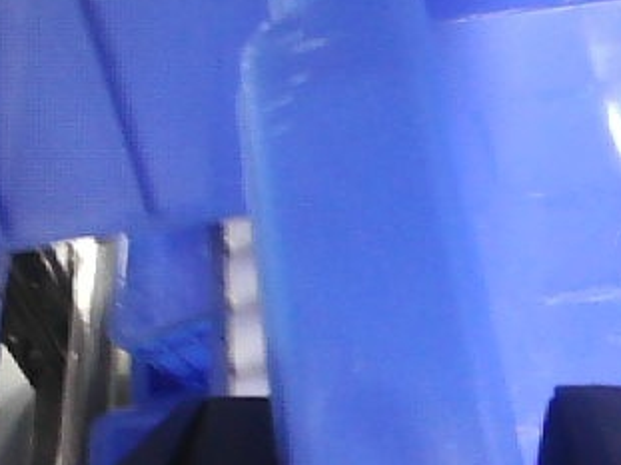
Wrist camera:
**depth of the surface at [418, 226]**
About 11.4 centimeters.

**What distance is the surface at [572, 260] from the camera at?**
Approximately 28.5 centimeters.

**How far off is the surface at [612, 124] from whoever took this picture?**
Its depth is about 29.5 centimeters.

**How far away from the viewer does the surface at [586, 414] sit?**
Estimated at 10.0 centimeters.

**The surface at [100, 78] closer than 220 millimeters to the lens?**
no

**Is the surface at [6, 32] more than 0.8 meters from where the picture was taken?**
no

